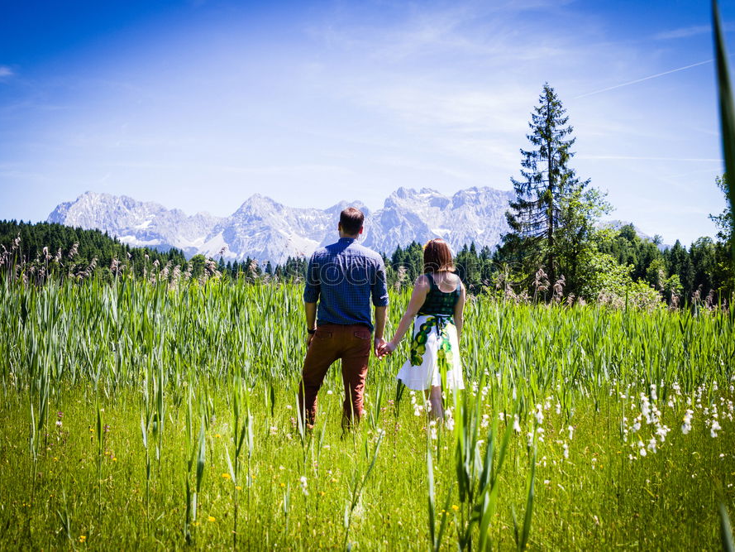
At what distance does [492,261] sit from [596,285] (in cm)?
903

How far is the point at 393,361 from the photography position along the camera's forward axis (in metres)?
6.40

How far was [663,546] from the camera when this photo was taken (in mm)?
2609

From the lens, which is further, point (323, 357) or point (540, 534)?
point (323, 357)

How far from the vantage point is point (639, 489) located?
322 centimetres

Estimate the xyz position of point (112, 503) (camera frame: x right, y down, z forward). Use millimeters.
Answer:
(-1805, 1611, 3232)

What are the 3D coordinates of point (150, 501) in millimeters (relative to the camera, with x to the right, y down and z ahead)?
(-1525, 1589, 3212)

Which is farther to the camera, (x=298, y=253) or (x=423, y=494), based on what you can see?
(x=298, y=253)

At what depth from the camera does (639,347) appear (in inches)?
240

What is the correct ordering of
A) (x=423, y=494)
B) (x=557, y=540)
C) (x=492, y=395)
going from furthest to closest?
1. (x=423, y=494)
2. (x=557, y=540)
3. (x=492, y=395)

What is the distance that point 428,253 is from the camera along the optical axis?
4.89 meters

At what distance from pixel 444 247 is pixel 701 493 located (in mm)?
2978

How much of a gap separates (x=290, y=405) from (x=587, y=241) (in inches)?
1431

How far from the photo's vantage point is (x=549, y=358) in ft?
19.2

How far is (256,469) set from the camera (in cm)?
369

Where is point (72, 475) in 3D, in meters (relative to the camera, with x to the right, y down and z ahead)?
(-2.30, 1.56, 3.58)

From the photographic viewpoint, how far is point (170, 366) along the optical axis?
233 inches

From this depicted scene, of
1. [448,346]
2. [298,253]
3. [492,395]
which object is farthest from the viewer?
[298,253]

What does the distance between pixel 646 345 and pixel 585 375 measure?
2.90 feet

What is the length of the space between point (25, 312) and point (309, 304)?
3.74m

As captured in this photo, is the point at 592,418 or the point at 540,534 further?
the point at 592,418

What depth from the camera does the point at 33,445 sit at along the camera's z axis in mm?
3088

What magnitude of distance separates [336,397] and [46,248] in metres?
5.67
